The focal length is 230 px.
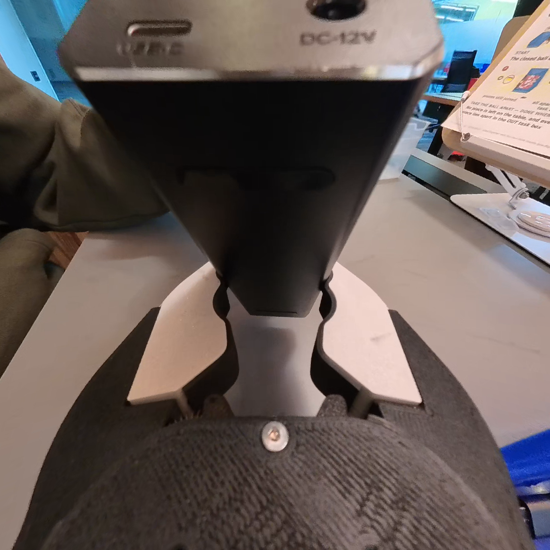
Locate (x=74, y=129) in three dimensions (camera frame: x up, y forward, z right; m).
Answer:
(0.152, 0.241, -0.209)

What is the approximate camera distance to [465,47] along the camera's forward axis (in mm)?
4424

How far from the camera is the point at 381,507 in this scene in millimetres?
41

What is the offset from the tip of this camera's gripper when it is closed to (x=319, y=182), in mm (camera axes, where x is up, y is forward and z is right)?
(11, -98, 9)

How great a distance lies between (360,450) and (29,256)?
1.113 feet

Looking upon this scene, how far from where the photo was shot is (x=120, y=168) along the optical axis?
0.255 m

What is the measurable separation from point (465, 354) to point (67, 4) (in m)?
6.767

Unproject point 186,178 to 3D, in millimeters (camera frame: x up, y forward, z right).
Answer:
(20, 47, -18)

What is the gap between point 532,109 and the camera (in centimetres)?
28.1

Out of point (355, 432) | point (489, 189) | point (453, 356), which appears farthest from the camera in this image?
point (489, 189)

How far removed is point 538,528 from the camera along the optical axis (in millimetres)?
116

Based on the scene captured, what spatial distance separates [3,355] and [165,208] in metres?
0.199

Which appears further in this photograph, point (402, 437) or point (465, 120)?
point (465, 120)

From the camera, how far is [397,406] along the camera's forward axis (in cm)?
6.0

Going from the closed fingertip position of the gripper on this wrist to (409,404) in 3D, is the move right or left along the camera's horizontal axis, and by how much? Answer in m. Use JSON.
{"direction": "right", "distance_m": 0.035}

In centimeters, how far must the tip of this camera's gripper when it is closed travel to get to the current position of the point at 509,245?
37.5

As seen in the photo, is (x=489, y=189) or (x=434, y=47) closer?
(x=434, y=47)

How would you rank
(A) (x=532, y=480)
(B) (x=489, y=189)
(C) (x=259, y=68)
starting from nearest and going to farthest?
(C) (x=259, y=68) → (A) (x=532, y=480) → (B) (x=489, y=189)

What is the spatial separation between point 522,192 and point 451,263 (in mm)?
263

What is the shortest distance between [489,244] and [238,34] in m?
0.421

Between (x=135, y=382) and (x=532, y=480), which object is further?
(x=532, y=480)

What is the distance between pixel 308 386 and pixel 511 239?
1.213ft

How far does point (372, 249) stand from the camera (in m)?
0.304

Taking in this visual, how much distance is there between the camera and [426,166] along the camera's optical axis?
22.01 inches

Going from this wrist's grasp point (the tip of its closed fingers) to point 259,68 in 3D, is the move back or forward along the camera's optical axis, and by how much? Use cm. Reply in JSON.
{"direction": "back", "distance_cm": 11.4}

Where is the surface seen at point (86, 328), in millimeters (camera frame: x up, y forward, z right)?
(-46, 200, -163)

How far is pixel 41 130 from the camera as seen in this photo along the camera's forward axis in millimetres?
239
